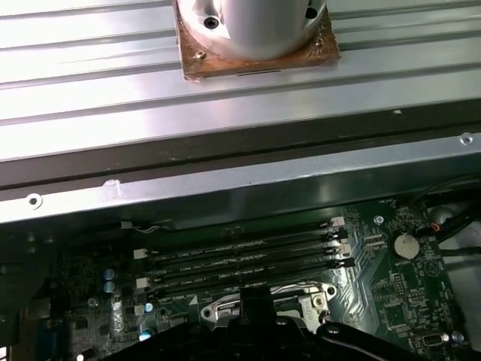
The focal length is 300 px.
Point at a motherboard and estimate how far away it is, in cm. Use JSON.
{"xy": [355, 266], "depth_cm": 23.1}
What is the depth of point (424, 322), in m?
0.223
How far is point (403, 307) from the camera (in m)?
0.225
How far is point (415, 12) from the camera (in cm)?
32.4
